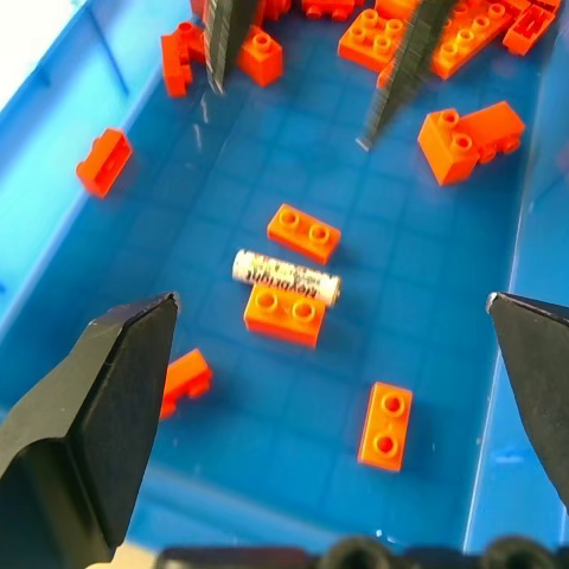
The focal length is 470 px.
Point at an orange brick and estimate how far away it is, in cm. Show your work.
Location: (387, 420)
Edges: (378, 465), (394, 386)
Size in pixels = √((394 − 378)² + (465 − 386)²) = 81 px
Physical size ≈ 2.9 cm
Distance from the camera = focal length × physical size / size in pixels = 470 × 2.9 / 81 = 16.8 cm
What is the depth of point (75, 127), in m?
0.203
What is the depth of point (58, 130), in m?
0.195
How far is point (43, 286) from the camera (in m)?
0.200
